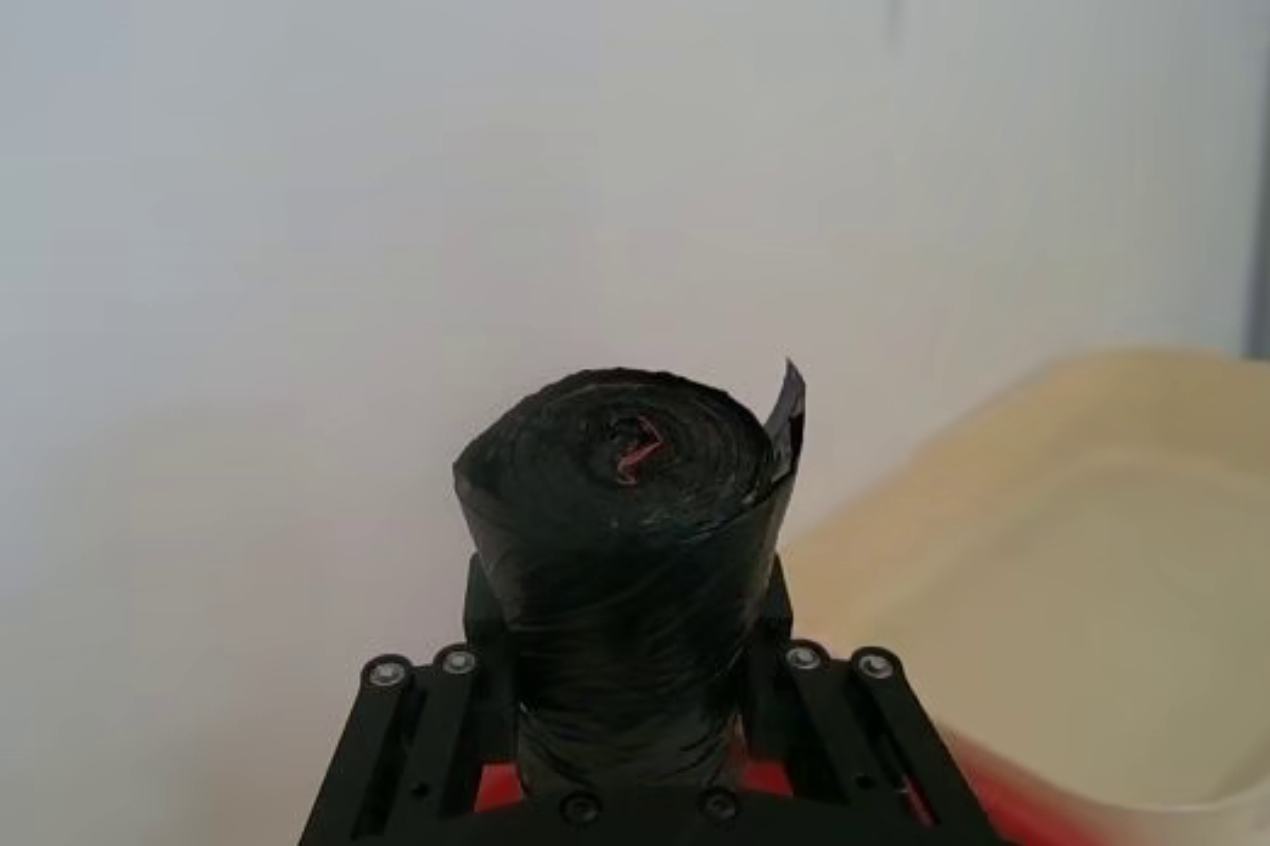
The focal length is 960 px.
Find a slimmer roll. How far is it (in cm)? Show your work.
Location: (624, 499)
Opposite edges: (490, 582), (767, 576)
Apparent span = √((767 - 490)² + (582 - 576)²) = 277 px
Real span ≈ 4.5 cm
Depth = focal length × real span / apparent span = 960 × 4.5 / 277 = 15.6 cm
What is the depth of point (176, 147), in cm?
30.6
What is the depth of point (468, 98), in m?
0.369
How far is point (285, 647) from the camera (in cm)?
35.9
